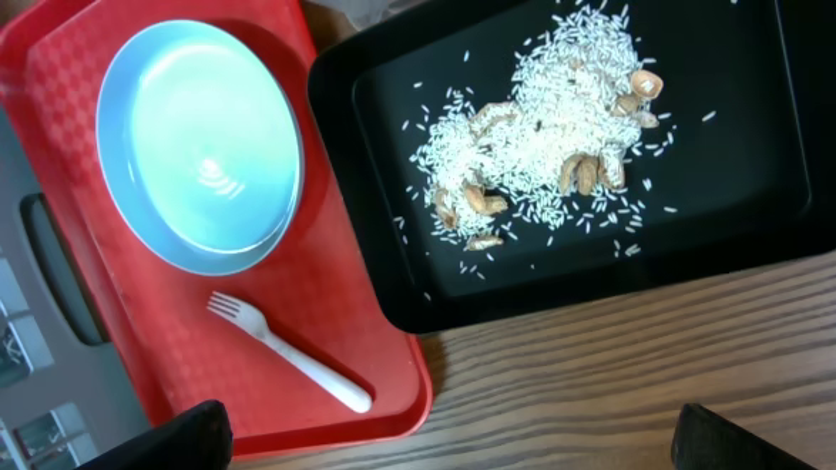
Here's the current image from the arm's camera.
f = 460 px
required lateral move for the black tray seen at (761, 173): Right
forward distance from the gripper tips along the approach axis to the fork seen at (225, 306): 26.3 cm
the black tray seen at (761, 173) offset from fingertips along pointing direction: 18.3 cm
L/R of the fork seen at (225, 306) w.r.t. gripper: Left
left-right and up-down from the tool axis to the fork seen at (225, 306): Left: 19.3 cm / down: 13.0 cm
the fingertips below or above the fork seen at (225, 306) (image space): Below
